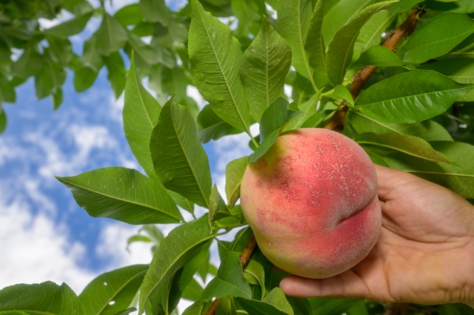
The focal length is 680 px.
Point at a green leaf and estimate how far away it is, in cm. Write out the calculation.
Pixel: (123, 197)
Opposite edges: (56, 177), (178, 210)
Apparent size = sqrt((178 - 56)^2 + (210 - 177)^2) = 126 px
Actual size ≈ 7.4 cm
Distance = focal length * actual size / apparent size = 680 * 7.4 / 126 = 39.9 cm
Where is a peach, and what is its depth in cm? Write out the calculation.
Pixel: (313, 203)
Opposite edges: (298, 129), (328, 276)
Apparent size = sqrt((328 - 298)^2 + (276 - 129)^2) = 150 px
Actual size ≈ 8.1 cm
Distance = focal length * actual size / apparent size = 680 * 8.1 / 150 = 36.7 cm
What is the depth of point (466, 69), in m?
0.423
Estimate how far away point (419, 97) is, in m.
0.380
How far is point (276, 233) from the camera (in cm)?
36.5
